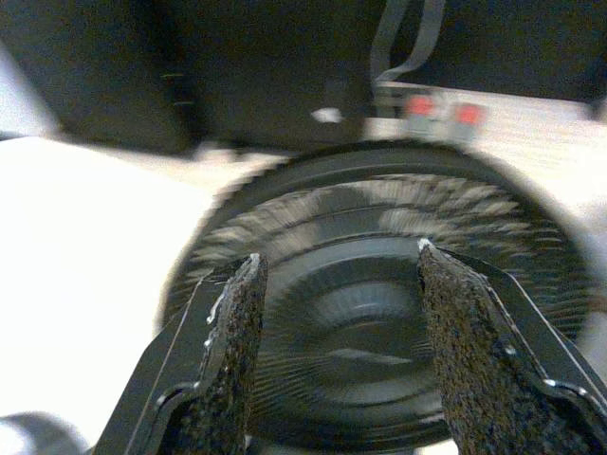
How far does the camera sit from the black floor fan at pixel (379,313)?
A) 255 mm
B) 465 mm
A) 255 mm

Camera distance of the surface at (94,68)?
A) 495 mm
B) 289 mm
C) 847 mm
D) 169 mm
C) 847 mm

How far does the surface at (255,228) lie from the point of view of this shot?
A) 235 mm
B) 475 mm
A) 235 mm

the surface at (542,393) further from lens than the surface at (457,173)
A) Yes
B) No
B) No

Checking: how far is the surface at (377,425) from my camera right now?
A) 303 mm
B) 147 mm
A) 303 mm

